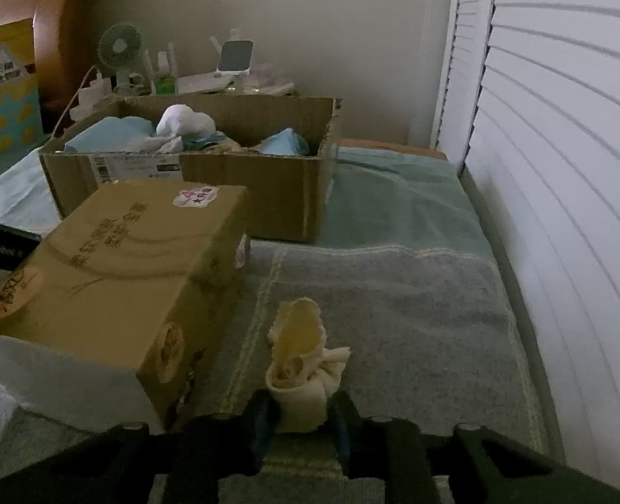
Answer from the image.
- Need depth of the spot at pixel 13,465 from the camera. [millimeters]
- Looks like 126 millimeters.
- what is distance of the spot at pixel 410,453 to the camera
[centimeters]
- 7 centimeters.
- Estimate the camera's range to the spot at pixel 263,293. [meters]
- The camera is 0.23 meters from the spot at pixel 263,293.
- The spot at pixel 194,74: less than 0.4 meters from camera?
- No
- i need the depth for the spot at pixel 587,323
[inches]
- 6 inches.
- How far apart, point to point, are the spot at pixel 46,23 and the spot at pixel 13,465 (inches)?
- Approximately 38 inches.
